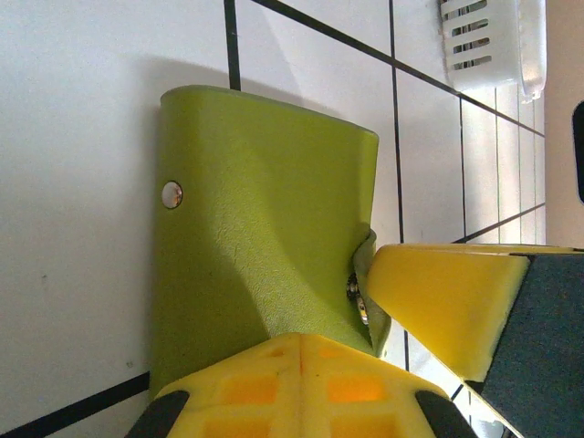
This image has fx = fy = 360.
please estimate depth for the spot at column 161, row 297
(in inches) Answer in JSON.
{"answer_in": 3.1}
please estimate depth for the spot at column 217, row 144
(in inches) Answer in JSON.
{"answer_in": 3.1}
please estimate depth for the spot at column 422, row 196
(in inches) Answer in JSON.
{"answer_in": 7.9}
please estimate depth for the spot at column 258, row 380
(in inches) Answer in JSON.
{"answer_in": 2.8}
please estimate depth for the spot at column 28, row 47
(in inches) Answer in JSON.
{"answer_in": 2.6}
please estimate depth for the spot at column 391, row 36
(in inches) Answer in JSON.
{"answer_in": 6.8}
